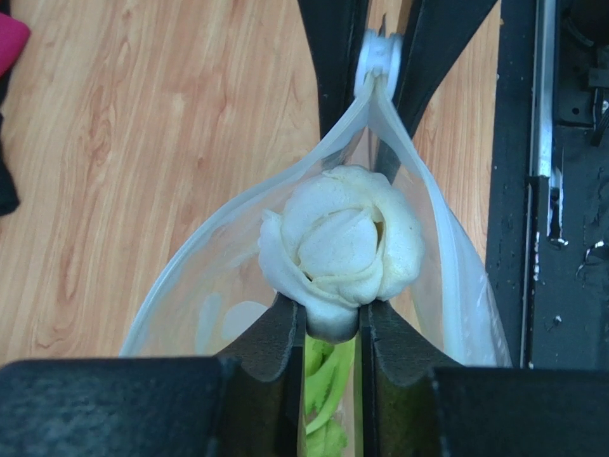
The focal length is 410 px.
Relative to where the hand is now, is the black base rail at pixel (594, 238) left or right? Tell me briefly.
Right, no doubt.
Give me the range from the camera to the black base rail at pixel (594, 238). A rough figure will do. Tell me briefly.
Looks like 34 centimeters.
whats the distance gripper tips -> the pale-green-and-white stalk at pixel (340, 238)
A rough figure will do. Tell me briefly.
Something like 5 centimeters.
